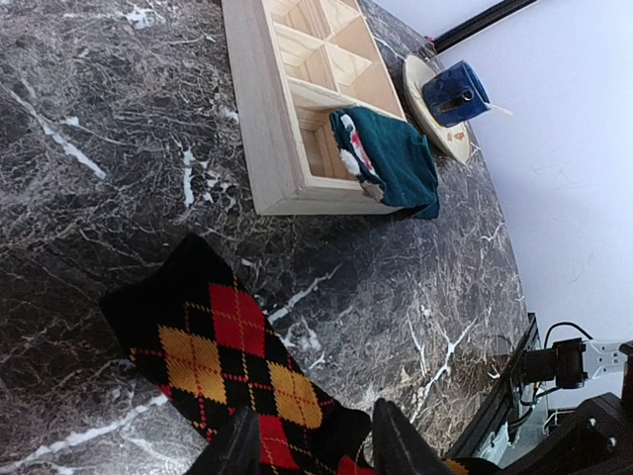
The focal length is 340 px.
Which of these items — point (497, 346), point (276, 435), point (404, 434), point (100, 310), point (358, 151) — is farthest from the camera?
point (497, 346)

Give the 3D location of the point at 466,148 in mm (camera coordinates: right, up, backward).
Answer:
(270, 154, -525)

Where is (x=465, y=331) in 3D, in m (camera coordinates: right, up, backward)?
(0.203, -0.119, -0.397)

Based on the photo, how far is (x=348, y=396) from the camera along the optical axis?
241 millimetres

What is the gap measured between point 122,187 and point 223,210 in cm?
6.7

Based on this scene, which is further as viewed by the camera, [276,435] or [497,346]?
[497,346]

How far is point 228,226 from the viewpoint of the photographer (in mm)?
213

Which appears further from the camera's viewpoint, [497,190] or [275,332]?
[497,190]

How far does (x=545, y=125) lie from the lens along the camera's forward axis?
0.621 metres

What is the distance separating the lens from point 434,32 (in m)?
0.719

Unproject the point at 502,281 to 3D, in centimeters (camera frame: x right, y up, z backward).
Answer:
(35.7, -7.8, -55.0)

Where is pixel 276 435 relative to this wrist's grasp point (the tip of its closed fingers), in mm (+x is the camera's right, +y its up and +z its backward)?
(-21, -65, -88)

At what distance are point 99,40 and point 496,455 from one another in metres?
0.665

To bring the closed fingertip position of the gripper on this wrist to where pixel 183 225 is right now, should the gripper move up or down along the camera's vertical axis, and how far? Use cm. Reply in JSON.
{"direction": "up", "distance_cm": 6.0}

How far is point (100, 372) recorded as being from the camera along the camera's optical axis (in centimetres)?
13.8

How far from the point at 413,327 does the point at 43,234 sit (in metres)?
0.315

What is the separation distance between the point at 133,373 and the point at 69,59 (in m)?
0.194

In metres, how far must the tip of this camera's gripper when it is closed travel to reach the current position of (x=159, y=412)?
0.109

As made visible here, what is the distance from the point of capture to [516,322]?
0.565 m

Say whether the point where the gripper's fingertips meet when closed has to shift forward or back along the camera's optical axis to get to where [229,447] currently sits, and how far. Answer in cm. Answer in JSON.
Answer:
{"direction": "back", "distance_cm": 2.6}

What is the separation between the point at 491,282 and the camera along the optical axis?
50.1 cm

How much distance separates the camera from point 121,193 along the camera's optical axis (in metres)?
0.171

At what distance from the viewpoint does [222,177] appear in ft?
0.719

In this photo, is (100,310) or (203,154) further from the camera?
(203,154)

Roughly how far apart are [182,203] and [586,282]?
0.816 meters

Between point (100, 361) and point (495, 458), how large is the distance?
0.527 m

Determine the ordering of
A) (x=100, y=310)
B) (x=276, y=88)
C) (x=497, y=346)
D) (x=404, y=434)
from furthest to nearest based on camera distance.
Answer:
(x=497, y=346), (x=276, y=88), (x=100, y=310), (x=404, y=434)
